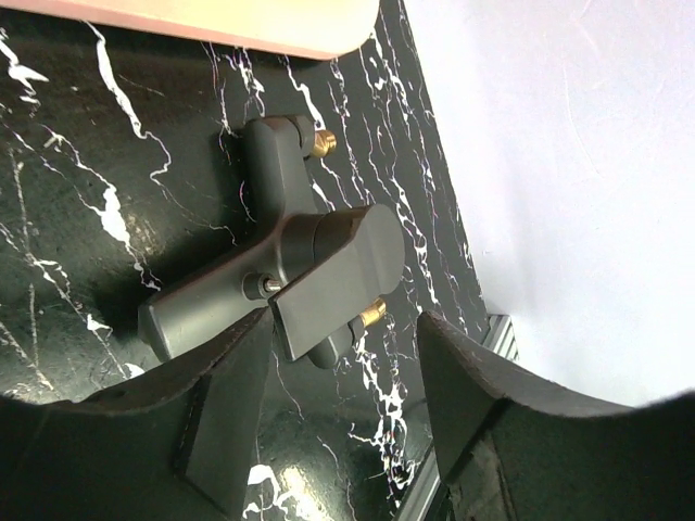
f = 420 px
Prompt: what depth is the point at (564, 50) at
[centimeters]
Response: ~45.7 centimeters.

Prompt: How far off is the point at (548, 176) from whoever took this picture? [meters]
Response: ~0.536 meters.

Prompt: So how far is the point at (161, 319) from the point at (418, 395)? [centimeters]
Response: ~32.4 centimeters.

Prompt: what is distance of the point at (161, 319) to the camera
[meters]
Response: ~0.189 meters.

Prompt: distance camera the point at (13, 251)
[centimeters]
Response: ~17.8 centimeters.

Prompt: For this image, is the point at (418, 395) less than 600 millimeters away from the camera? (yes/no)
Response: Yes.

